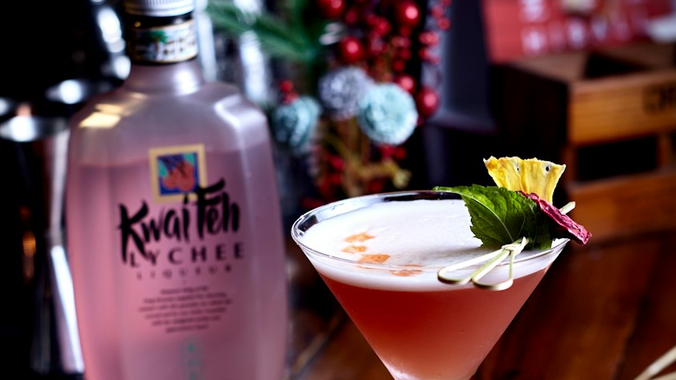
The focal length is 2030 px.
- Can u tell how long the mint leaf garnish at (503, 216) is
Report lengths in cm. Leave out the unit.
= 4.7
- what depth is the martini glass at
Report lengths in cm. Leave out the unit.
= 78.8
